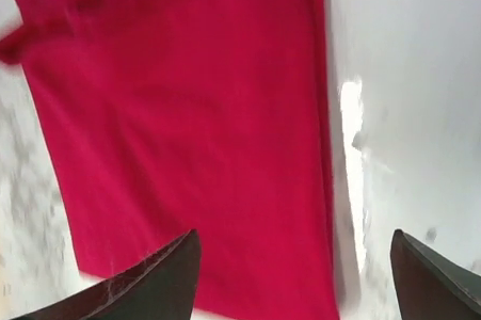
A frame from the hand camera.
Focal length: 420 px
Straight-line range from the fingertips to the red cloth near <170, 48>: 5 in.
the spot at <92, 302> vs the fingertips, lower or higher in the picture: Lower.
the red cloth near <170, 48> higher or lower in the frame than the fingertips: Higher.
